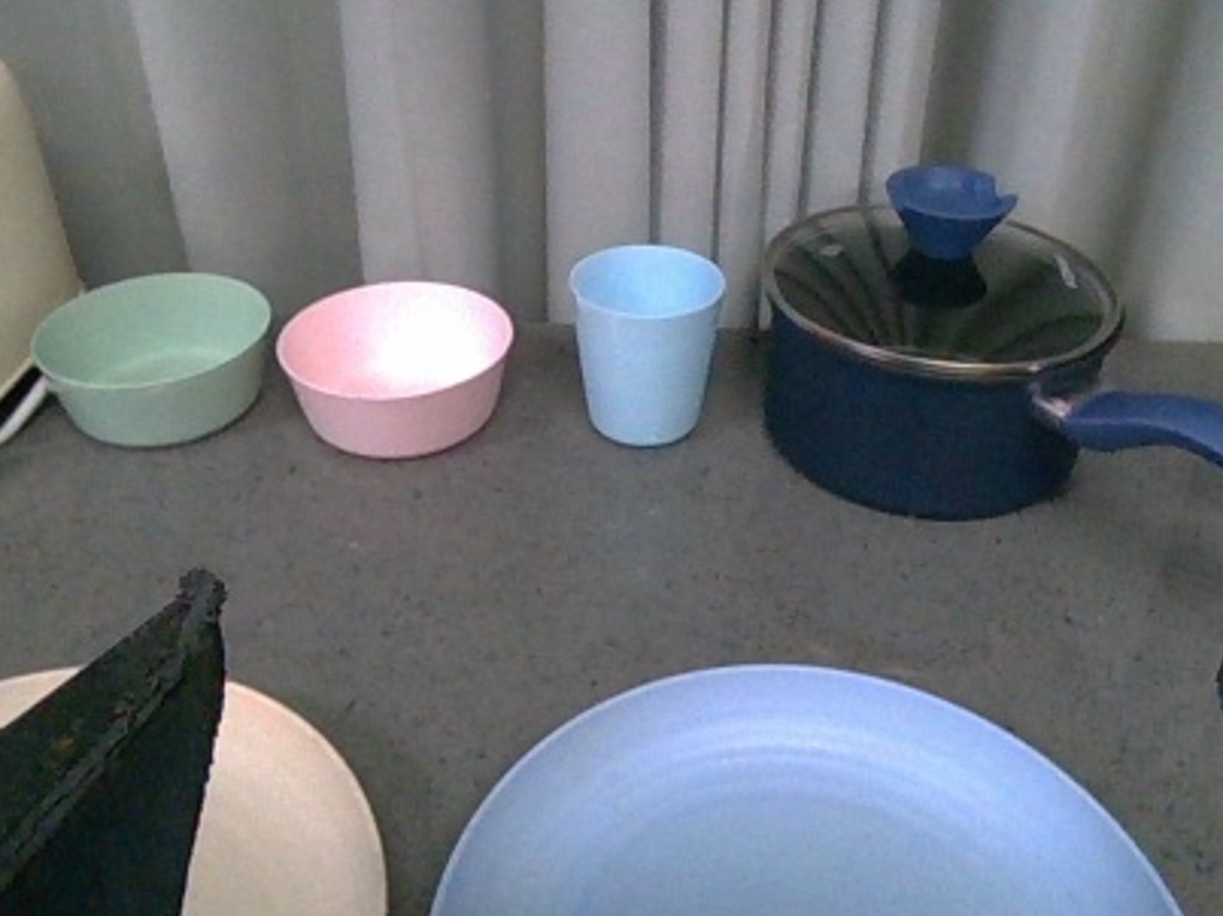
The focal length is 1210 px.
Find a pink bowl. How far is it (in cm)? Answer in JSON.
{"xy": [392, 362], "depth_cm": 66.0}
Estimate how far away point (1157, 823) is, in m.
0.419
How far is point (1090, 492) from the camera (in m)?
0.583
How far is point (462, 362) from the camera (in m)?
0.651
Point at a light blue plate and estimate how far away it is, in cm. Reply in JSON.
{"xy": [772, 868], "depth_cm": 39.3}
